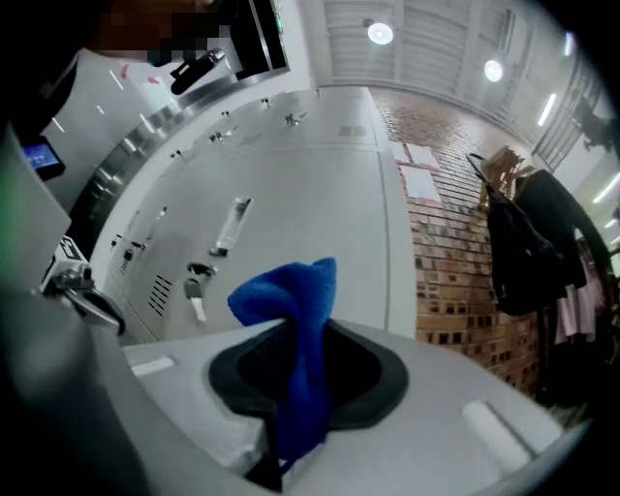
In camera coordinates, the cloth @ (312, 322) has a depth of 0.10 metres.
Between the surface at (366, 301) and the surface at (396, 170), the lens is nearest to the surface at (366, 301).
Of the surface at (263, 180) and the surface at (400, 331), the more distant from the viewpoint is the surface at (263, 180).
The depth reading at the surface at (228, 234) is 0.21 metres.
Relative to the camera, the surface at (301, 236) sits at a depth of 0.19 metres.
